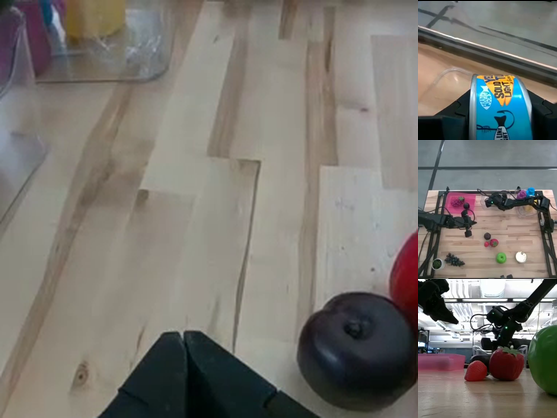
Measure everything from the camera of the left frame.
Please work out how wide the dark plum at 357,347 is.
Answer:
0.057 metres
